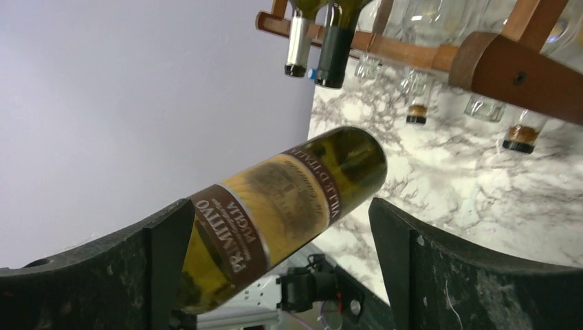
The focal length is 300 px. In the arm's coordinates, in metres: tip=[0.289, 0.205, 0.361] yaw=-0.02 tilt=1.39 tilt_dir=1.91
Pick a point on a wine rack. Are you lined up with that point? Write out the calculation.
Wine rack: at (509, 75)
Going straight down, the gripper lands: right of the image
Offset right in the image ≈ 0.066 m, after correcting for the viewing angle (in raw pixels, the point is left of the landing spot)
Offset up in the image ≈ 0.065 m
Image right, in the arm's axes = (cos(yaw), sin(yaw)) = (cos(-0.02), sin(-0.02)) = (1.000, -0.020)
Image up, in the arm's axes = (-sin(yaw), cos(yaw)) = (0.020, 1.000)
Move = offset right · image right + offset up · image up = 0.066 · (1.000, -0.020) + 0.065 · (0.020, 1.000) = (0.067, 0.064) m
New position = tip + move = (0.289, 0.205) + (0.067, 0.064) = (0.356, 0.269) m
Distance to move = √(0.067² + 0.064²) = 0.093 m
Lined up (within 0.02 m)? 0.093 ≥ 0.02, so no
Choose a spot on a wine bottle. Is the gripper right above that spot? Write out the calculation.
Wine bottle: at (288, 199)
Going straight down, the gripper lands: right of the image
Offset right in the image ≈ -0.036 m
Offset up in the image ≈ 0.010 m
Image right, in the arm's axes = (cos(yaw), sin(yaw)) = (cos(-0.02), sin(-0.02)) = (1.000, -0.020)
Image up, in the arm's axes = (-sin(yaw), cos(yaw)) = (0.020, 1.000)
Move = offset right · image right + offset up · image up = -0.036 · (1.000, -0.020) + 0.010 · (0.020, 1.000) = (-0.036, 0.011) m
New position = tip + move = (0.289, 0.205) + (-0.036, 0.011) = (0.253, 0.216) m
Distance to move = √((-0.036)² + 0.011²) = 0.038 m
Lined up (within 0.02 m)? 0.038 ≥ 0.02, so no
